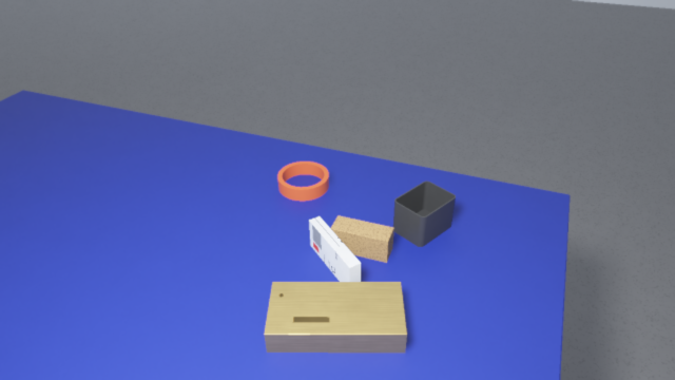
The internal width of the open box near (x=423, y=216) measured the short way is 5.9 cm.
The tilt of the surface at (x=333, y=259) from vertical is 1 deg.
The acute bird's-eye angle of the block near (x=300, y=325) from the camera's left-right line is 1 deg.
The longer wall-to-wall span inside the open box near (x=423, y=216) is 7.9 cm.
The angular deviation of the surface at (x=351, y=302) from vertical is 90 deg.
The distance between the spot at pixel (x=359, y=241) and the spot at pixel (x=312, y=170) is 24.0 cm.
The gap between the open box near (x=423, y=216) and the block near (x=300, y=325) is 11.7 cm.
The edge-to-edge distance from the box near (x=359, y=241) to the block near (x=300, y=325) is 7.4 cm.
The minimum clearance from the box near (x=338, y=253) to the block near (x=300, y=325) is 1.1 cm.
